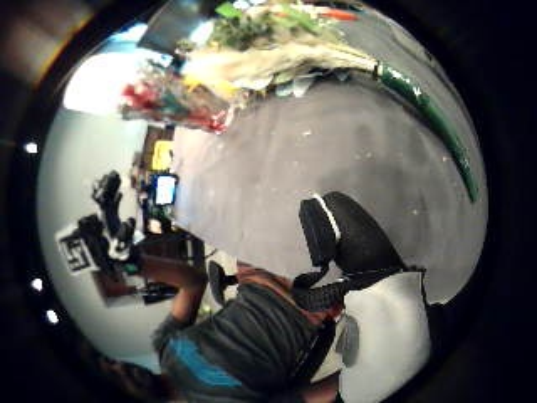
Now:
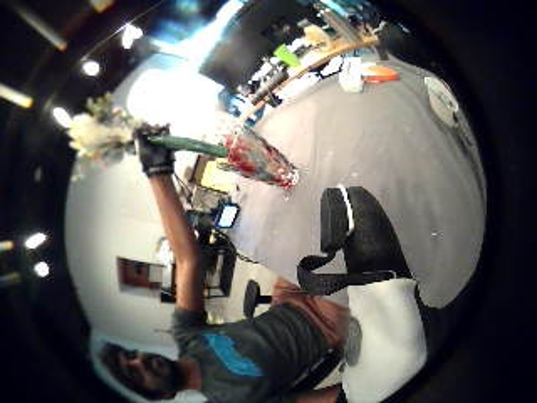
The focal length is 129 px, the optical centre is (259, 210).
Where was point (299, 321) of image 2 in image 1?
[269, 305]
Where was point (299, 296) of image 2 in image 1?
[264, 273]
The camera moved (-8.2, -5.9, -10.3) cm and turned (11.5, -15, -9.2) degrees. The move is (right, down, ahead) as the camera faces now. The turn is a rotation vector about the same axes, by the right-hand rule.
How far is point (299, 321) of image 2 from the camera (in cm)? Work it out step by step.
Same point in image 1: (269, 305)
Lens distortion: too large to triangulate
Estimated depth ≈ 32.3 cm
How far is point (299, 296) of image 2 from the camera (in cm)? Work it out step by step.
Same point in image 1: (264, 273)
Lens distortion: too large to triangulate
Estimated depth ≈ 42.4 cm
